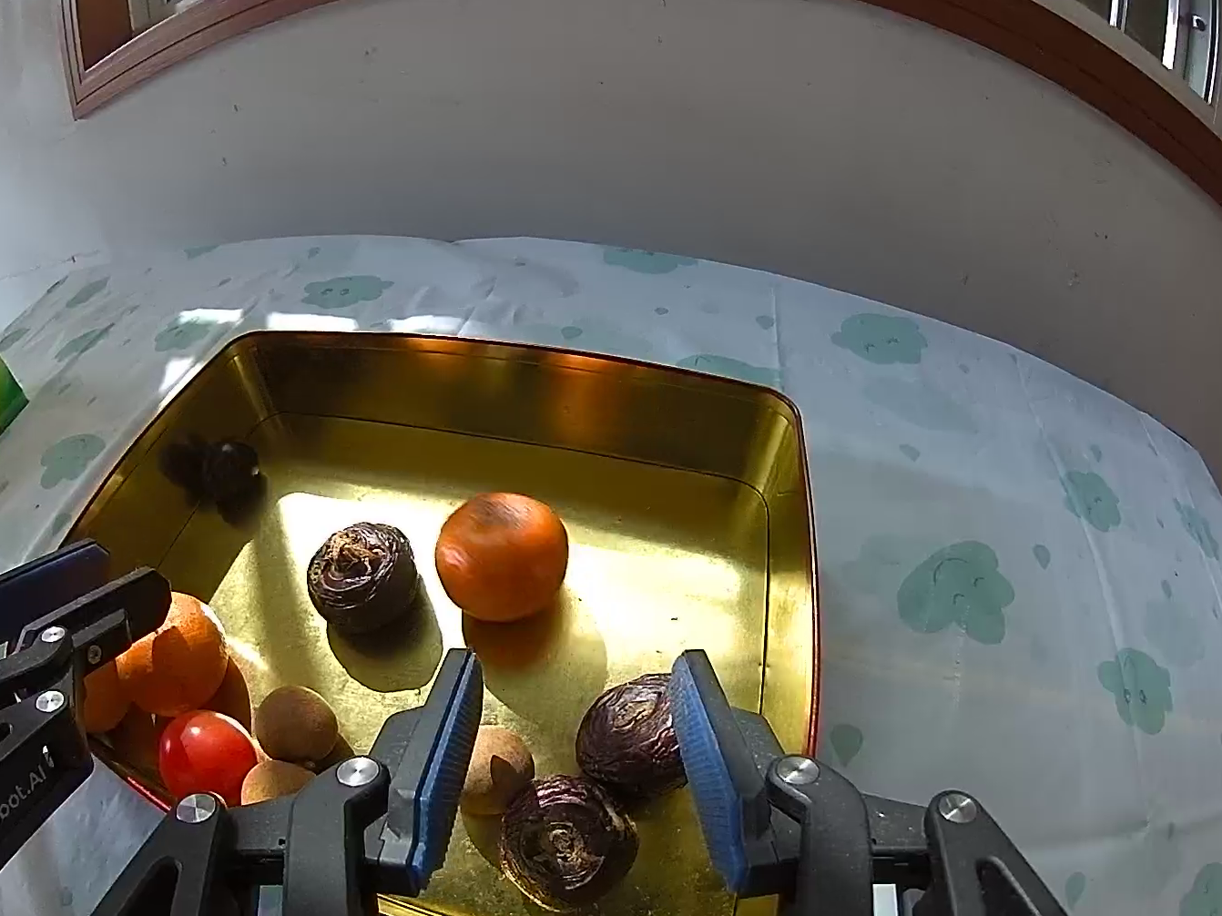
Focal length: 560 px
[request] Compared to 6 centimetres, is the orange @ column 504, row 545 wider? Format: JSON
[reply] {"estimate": false}
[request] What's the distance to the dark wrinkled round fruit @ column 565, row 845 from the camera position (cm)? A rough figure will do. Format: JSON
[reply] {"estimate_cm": 12}
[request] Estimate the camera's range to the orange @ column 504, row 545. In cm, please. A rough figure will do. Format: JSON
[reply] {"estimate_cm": 16}
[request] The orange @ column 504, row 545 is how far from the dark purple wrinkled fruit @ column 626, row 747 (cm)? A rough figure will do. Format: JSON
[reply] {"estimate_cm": 7}
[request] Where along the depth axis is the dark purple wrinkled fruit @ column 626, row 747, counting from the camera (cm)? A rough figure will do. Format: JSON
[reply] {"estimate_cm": 13}
